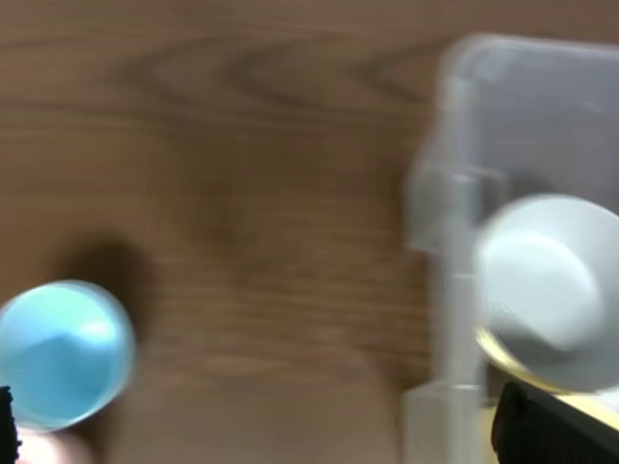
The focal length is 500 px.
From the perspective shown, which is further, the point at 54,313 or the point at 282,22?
the point at 282,22

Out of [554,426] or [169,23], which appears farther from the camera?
[169,23]

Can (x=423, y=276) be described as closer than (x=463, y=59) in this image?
No

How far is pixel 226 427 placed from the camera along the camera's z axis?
13.07 inches

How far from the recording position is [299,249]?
1.255 feet

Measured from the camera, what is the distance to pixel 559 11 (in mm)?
480

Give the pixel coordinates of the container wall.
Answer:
(443, 217)

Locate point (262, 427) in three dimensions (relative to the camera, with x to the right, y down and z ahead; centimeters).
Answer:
(-3.3, 13.1, 33.5)

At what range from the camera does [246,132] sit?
1.335 ft

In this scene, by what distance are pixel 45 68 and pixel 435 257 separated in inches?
13.95

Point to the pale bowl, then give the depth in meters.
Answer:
[567,294], 0.366 meters

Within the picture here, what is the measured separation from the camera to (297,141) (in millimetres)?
410

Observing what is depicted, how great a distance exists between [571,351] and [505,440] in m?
0.289

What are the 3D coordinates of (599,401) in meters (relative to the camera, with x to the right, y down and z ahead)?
(0.194, 0.115, 0.365)

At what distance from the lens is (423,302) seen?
380mm

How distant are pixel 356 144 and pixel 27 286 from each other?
0.278m

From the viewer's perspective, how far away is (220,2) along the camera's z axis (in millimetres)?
440

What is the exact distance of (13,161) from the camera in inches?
14.72

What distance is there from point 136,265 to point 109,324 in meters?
0.087
